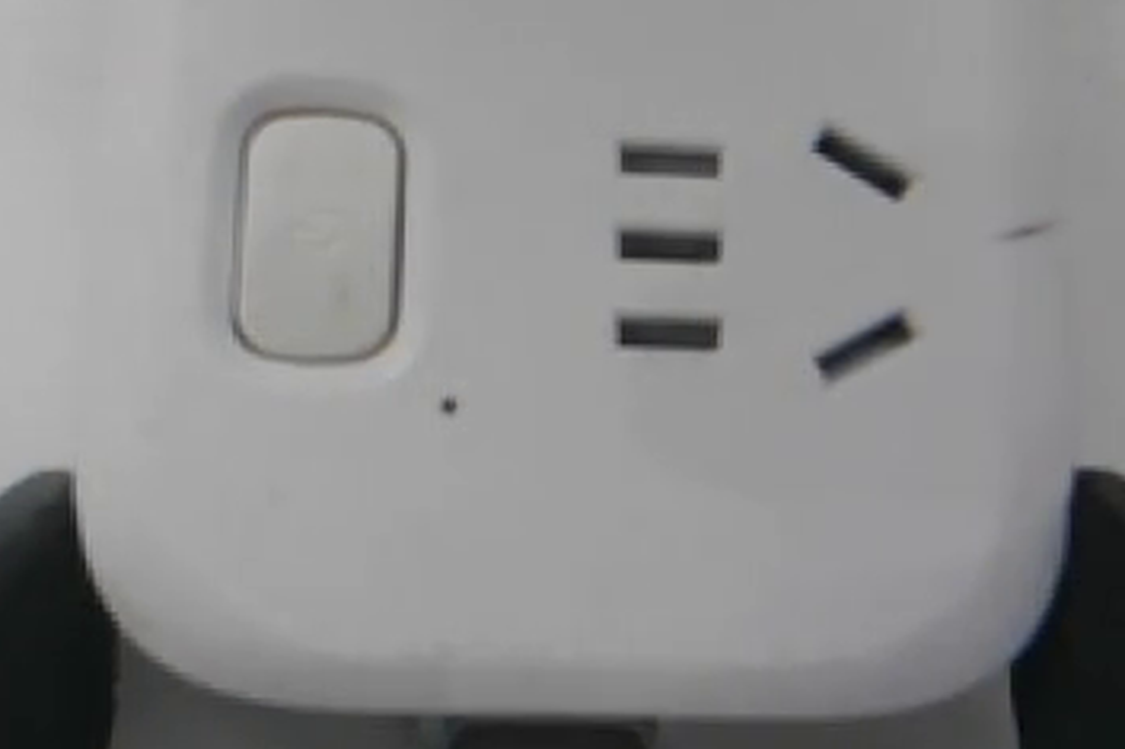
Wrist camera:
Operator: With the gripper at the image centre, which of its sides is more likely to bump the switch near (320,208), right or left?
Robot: Left.
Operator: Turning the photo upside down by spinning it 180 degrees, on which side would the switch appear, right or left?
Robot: Right.
